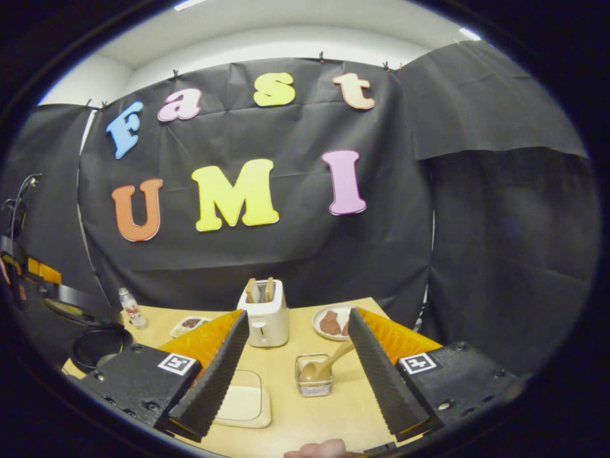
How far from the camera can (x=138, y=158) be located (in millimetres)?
660

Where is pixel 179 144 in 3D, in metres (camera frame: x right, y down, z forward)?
(-0.559, -0.436, 0.720)

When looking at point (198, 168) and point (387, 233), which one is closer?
point (198, 168)

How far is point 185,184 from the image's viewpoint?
0.752 m

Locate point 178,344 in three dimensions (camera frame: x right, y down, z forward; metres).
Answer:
(-0.067, 0.071, 0.077)

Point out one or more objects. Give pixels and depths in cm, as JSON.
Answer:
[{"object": "chopstick holder", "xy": [314, 376], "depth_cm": 30.6}, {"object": "toaster", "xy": [267, 313], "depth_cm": 47.3}]

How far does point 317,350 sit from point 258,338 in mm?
168

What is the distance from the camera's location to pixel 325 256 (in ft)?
2.841

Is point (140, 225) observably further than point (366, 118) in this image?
No

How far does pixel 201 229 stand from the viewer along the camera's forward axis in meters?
0.783

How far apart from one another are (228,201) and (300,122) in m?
0.527

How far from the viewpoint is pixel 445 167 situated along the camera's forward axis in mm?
747

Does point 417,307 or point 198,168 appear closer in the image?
point 198,168

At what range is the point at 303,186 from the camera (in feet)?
2.758

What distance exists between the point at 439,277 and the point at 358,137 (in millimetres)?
860

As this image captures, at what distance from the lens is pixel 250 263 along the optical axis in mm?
809

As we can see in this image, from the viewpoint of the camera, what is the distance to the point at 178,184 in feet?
2.438

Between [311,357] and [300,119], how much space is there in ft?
3.307
